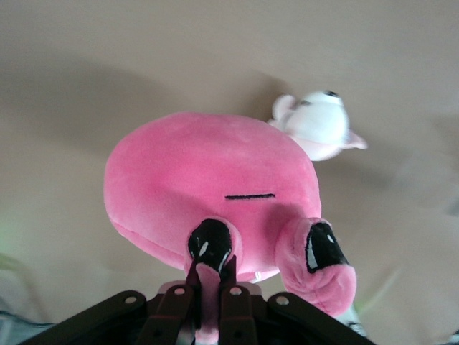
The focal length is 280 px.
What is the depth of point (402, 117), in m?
0.620
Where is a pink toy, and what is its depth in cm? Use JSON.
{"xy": [208, 188], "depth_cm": 16.9}
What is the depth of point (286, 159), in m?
0.183
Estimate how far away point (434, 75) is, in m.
0.587
